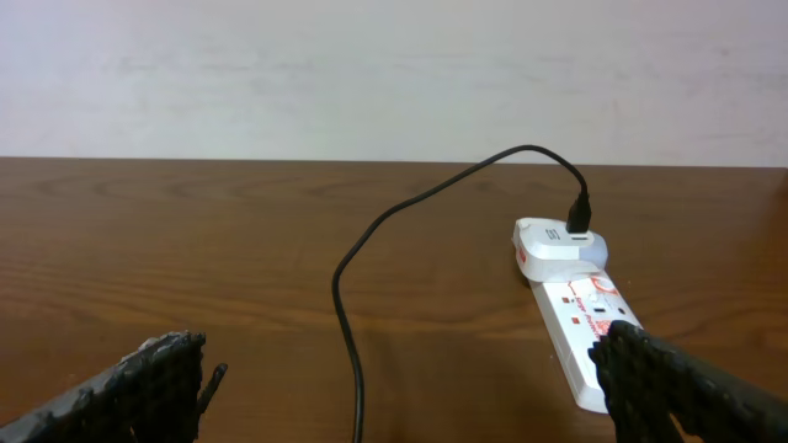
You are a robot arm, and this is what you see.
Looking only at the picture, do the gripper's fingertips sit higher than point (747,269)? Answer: no
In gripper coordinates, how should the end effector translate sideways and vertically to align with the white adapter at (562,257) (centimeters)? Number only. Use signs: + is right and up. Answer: 13.7, -9.0
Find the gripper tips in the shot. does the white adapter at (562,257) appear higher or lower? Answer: higher
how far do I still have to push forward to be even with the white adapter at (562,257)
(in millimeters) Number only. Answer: 208
